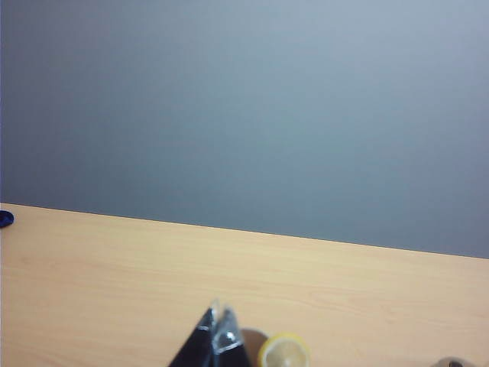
> Left or right of the claw is the lemon slice?
That's right.
> Determine the axial distance between the fingertips and the lemon slice. Measure in inches.
5.9 in.
> Where's the paper cup relative to you, gripper frame, all three ways, in inches?
Move the gripper 0.4 in right, 9.7 in down and 7.1 in forward.
